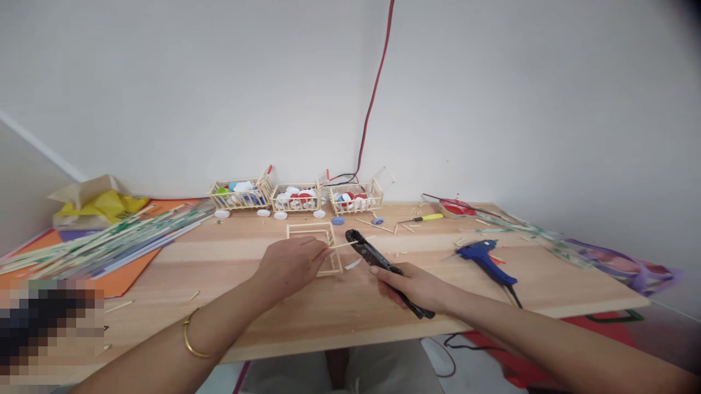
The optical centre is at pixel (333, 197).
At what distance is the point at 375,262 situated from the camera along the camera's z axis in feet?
0.951

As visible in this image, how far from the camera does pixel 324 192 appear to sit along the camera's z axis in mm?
499

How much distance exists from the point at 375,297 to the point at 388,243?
0.497ft

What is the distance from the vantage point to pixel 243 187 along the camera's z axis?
408mm

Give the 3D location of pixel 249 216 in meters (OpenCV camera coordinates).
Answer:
(-0.216, 0.066, 0.449)

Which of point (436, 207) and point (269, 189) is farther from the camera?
point (436, 207)

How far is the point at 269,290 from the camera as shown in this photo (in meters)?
0.205

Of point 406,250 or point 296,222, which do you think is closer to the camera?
point 406,250

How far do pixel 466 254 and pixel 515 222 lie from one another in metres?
0.311

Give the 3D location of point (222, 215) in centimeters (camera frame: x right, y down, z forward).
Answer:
(-27.2, 5.9, 42.7)

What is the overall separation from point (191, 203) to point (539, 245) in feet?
3.081

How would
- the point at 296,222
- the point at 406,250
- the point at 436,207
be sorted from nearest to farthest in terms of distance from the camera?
the point at 406,250, the point at 296,222, the point at 436,207

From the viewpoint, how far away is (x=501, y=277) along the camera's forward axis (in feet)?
1.130

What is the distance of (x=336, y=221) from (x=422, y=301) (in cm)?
26.2

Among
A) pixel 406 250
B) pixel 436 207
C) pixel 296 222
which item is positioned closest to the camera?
pixel 406 250

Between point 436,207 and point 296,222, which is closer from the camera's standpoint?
point 296,222

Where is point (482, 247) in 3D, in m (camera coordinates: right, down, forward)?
(0.345, 0.154, 0.399)

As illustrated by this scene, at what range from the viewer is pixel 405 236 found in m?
0.438

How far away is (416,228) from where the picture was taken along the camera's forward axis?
1.544 feet

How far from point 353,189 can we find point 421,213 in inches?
9.35

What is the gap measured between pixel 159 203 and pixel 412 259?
0.655 meters

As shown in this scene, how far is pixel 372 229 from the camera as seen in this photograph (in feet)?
1.468

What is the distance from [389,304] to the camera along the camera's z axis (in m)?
0.292
